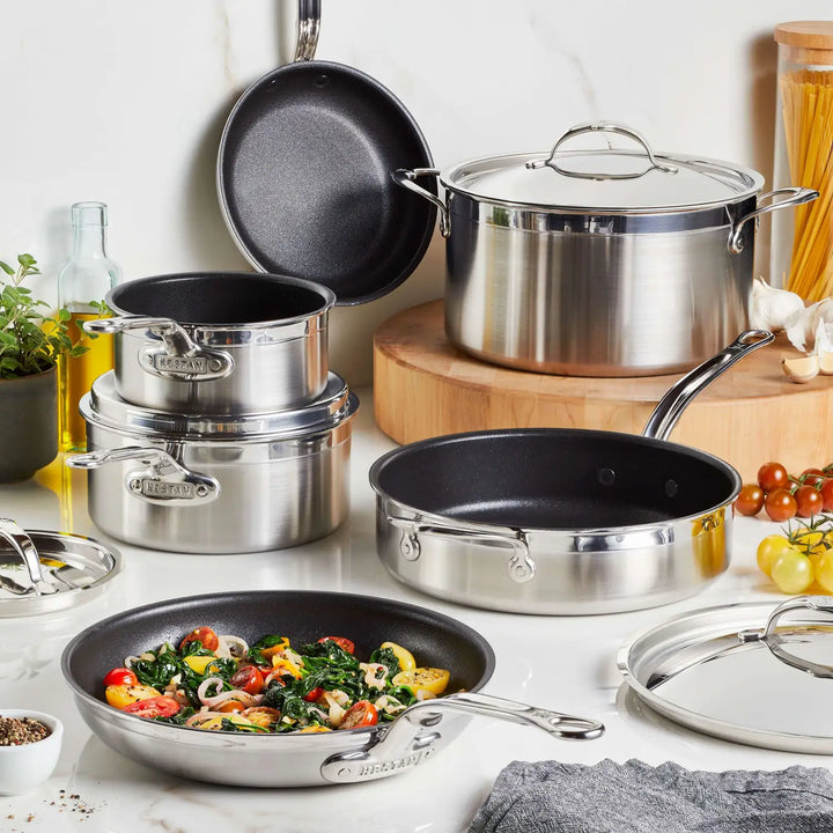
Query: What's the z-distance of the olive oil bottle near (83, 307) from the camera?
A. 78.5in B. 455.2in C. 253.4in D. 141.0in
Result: A
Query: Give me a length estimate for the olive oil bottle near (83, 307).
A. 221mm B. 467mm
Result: A
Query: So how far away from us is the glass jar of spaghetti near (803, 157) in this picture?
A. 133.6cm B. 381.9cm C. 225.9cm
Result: C
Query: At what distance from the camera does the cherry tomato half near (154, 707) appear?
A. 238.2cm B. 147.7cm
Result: B
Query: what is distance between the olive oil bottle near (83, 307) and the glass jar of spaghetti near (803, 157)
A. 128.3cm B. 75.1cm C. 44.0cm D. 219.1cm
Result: B
